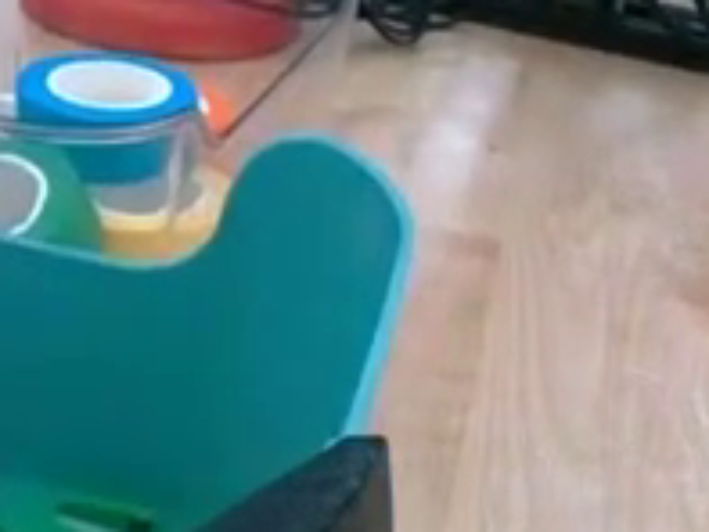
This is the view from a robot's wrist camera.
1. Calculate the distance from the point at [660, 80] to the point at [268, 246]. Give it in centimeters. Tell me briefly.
roughly 47.2 cm
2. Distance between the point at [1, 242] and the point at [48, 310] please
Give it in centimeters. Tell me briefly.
Straight line: 1.9 cm.
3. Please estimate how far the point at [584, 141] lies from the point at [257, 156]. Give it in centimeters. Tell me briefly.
Roughly 34.7 cm in a straight line.
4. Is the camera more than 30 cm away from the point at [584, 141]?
Yep
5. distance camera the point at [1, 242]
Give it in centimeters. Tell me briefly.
29.2 cm from the camera.
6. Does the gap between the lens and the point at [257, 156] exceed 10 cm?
Yep
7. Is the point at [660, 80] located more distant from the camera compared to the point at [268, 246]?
Yep
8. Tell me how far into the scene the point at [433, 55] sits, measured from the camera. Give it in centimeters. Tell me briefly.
Roughly 66.4 cm from the viewpoint.
